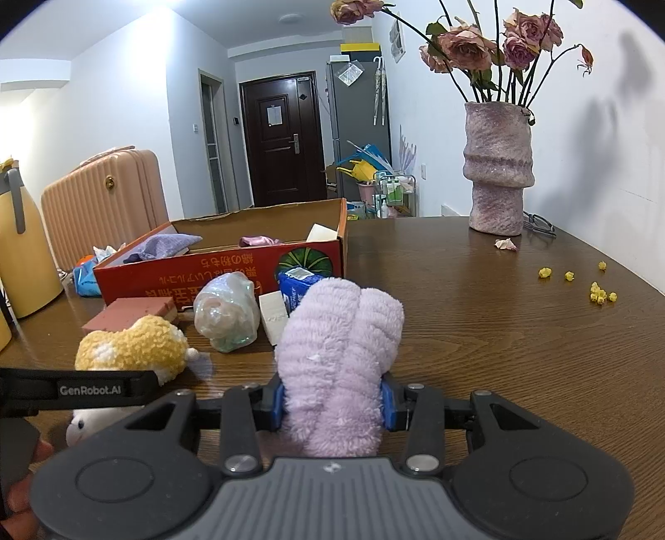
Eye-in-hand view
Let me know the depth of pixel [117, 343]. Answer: 189 millimetres
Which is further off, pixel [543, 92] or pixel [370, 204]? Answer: pixel [370, 204]
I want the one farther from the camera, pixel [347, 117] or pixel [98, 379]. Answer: pixel [347, 117]
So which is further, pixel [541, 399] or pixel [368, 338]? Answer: pixel [541, 399]
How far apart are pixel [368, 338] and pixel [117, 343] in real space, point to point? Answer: 189 millimetres
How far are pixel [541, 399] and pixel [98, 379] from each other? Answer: 286 millimetres
